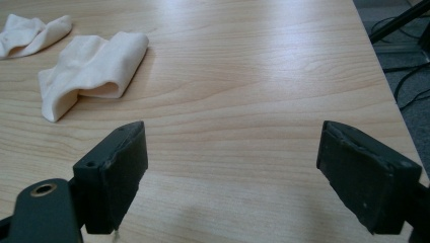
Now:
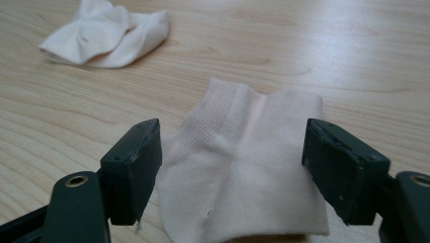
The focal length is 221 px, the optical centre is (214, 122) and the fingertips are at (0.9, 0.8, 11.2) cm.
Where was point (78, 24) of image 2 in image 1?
[5, 33]
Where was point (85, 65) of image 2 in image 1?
[9, 57]
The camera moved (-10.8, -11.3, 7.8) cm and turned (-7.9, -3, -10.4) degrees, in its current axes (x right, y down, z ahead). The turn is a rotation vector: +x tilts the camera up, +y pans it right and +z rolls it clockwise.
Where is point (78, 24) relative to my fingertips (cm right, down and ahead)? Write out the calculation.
In image 1: (5, 33)
Lens distortion: small
With the camera's turn undone = (5, 33) rotated by (7.9, 3, 10.4) degrees = (33, -37)
Shift in y = -37 - 24 = -61 px
Pixels from centre = -37 - 122 = -159 px
Depth = (focal length × move down - pixels from centre × move ahead) / shift = (221 × (-11.3) - (-159) × 7.8) / (-61) = (-2497.3 - (-1240.2)) / (-61) = -1257.1 / (-61) = 20.6 cm
Right of the camera = (x - centre x) × depth / focal length = (78 - 214) × 20.6 / 221 = -12.7 cm
Down from the camera = (y - centre y) × depth / focal length = (24 - 122) × 20.6 / 221 = -9.1 cm
Offset = (right, down, depth) - fingertips = (-12.7, -9.1, 20.6) - (0.9, 0.8, 11.2) = (-13.6, -9.9, 9.4) cm
Between the fingers? no
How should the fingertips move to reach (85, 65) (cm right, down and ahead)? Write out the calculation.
In image 1: (9, 57)
Lens distortion: small
With the camera's turn undone = (9, 57) rotated by (7.9, 3, 10.4) degrees = (35, -10)
Shift in y = -10 - 65 = -75 px
Pixels from centre = -10 - 122 = -132 px
Depth = (focal length × move down - pixels from centre × move ahead) / shift = (221 × (-11.3) - (-132) × 7.8) / (-75) = (-2497.3 - (-1029.6)) / (-75) = -1467.7 / (-75) = 19.6 cm
Right of the camera = (x - centre x) × depth / focal length = (85 - 214) × 19.6 / 221 = -11.4 cm
Down from the camera = (y - centre y) × depth / focal length = (65 - 122) × 19.6 / 221 = -5.1 cm
Offset = (right, down, depth) - fingertips = (-11.4, -5.1, 19.6) - (0.9, 0.8, 11.2) = (-12.3, -5.9, 8.4) cm
Between the fingers? no
